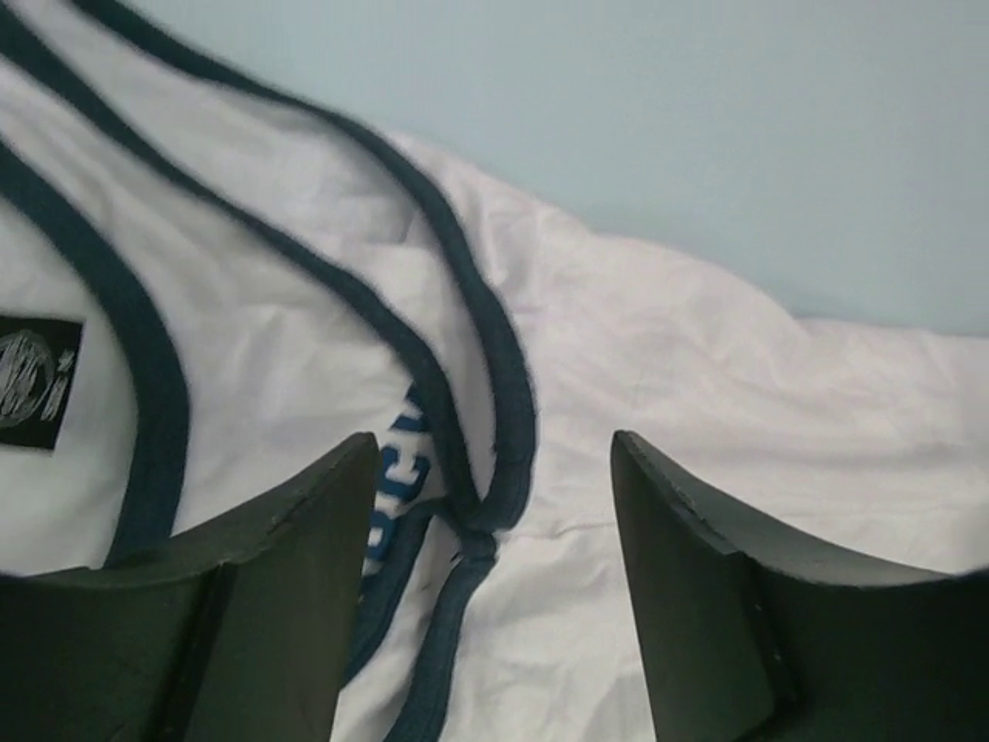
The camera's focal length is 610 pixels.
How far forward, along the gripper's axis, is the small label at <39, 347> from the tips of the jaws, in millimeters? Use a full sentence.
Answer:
The along-axis distance from the fingertips to the small label at <39, 347> works out to 40 millimeters.
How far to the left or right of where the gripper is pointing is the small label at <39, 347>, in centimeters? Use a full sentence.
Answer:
The left-right offset of the small label at <39, 347> with respect to the end effector is 13.6 centimeters left.
